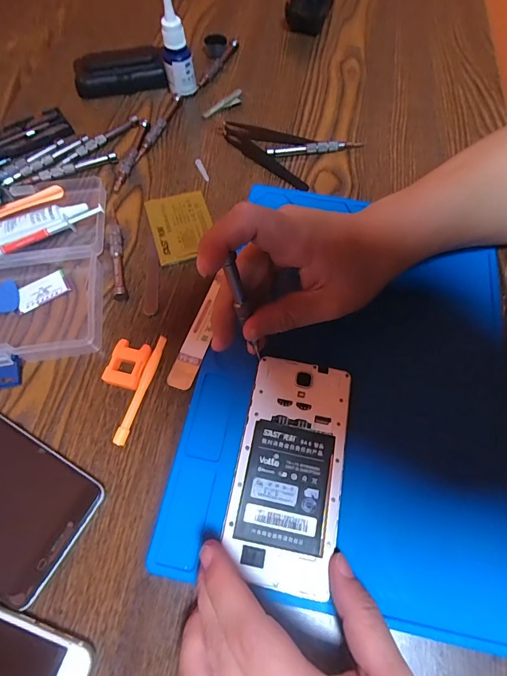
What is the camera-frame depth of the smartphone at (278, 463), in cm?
25.0
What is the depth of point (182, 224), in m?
0.338
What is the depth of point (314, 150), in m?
0.380
